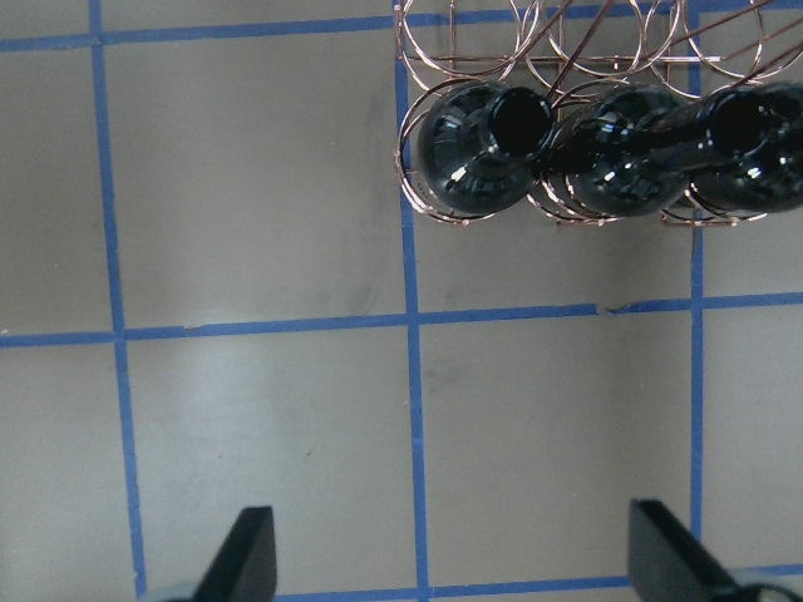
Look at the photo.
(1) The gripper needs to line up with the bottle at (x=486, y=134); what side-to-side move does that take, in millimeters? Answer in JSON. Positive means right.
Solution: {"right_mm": 19}
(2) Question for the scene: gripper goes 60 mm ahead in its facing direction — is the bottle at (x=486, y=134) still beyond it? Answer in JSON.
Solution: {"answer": true}
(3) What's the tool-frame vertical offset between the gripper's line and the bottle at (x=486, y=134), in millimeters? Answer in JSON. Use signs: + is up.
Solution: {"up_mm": 117}
